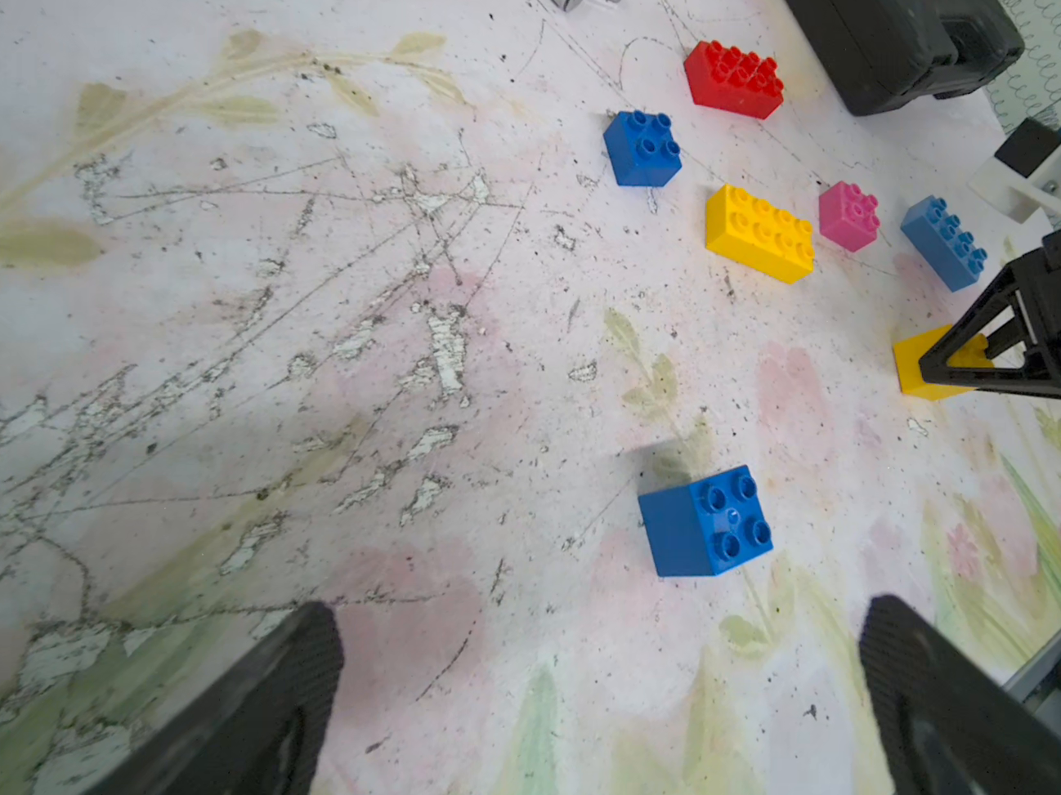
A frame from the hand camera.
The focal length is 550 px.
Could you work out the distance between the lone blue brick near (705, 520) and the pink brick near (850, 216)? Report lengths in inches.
9.3 in
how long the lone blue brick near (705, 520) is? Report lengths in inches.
1.9 in
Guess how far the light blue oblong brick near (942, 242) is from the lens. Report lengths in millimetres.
410 mm
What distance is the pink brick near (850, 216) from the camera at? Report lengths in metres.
0.358 m
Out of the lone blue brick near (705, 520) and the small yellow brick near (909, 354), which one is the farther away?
the small yellow brick
